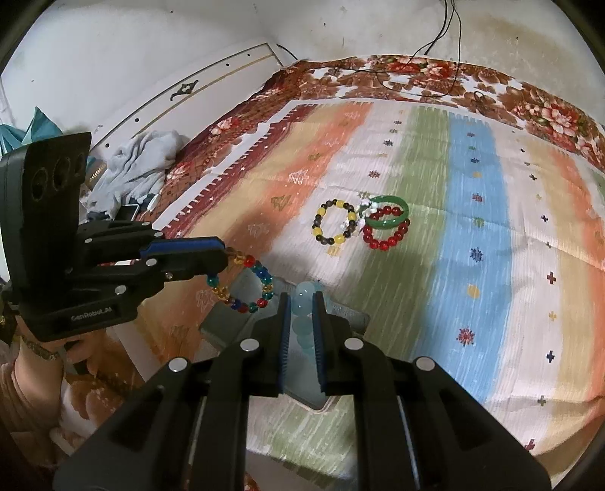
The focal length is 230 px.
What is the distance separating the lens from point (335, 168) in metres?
0.422

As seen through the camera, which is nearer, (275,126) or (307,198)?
(307,198)

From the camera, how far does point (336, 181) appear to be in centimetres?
39.9

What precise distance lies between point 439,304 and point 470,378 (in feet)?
0.316

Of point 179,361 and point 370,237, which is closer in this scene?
point 179,361

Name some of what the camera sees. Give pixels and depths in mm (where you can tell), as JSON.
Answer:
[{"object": "pale blue bead bracelet", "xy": [303, 314]}, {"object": "phone", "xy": [127, 212], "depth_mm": 498}, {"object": "grey tray", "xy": [342, 312]}]

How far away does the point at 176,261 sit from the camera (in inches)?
4.83

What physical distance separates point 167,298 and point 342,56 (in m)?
1.219

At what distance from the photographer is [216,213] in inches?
16.79

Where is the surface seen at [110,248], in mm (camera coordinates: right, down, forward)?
(-138, 3, 125)

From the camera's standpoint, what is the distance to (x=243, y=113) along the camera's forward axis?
74.8 centimetres

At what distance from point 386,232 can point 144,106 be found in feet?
3.063

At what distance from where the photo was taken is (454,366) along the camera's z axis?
17.8 cm

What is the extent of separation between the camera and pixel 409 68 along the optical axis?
66.4cm

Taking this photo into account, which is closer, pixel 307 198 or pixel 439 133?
pixel 307 198

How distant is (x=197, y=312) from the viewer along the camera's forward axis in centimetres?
29.2

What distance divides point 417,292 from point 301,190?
10.30 inches

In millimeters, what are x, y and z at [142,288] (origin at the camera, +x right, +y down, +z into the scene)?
(-87, 24, 103)
